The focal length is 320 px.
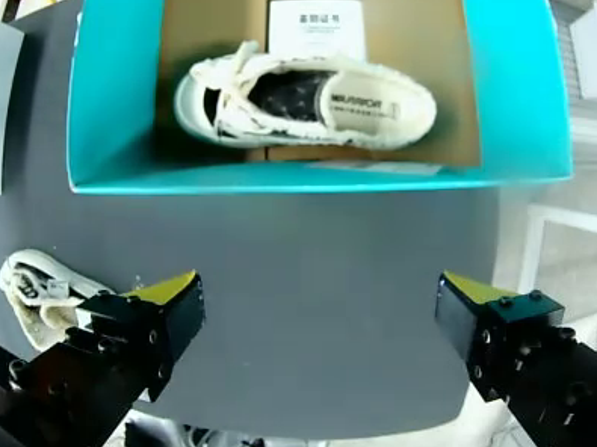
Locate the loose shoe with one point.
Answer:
(35, 283)

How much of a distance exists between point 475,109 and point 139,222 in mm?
432

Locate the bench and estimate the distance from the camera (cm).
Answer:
(293, 263), 36.5 cm

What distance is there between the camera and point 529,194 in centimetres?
50.8

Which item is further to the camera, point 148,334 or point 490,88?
point 490,88

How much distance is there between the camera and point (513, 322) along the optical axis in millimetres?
67

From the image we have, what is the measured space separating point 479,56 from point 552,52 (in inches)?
4.99

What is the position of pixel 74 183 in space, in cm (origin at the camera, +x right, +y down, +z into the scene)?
(-17.9, -2.3, 20.8)

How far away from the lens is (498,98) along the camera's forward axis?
0.27 meters

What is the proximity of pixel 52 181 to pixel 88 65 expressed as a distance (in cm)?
26.3

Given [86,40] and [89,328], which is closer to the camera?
[89,328]

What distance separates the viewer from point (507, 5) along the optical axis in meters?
0.21

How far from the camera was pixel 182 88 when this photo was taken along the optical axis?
11.12 inches

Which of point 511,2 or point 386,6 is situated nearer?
point 511,2

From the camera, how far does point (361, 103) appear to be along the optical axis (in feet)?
0.97

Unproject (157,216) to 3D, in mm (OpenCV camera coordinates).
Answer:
(-172, -3, 366)

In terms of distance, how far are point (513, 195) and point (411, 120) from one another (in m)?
0.35

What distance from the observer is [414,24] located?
302 mm

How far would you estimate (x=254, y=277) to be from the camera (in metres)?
0.37
